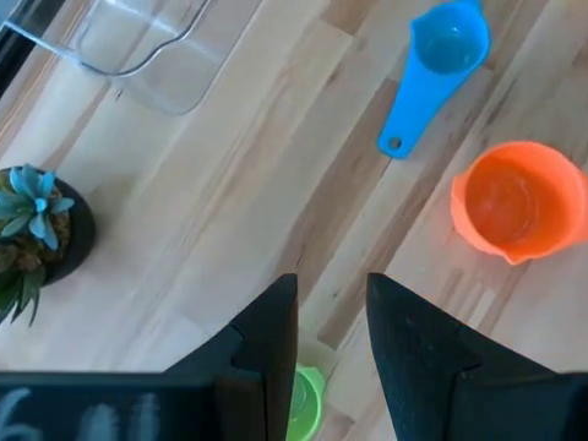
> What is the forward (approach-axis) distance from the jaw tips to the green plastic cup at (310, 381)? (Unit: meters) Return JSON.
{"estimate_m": 0.147}
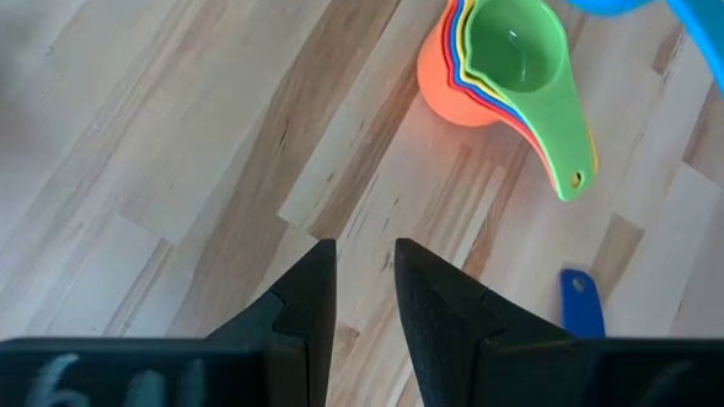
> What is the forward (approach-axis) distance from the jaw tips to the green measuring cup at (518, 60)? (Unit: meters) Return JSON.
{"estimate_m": 0.174}
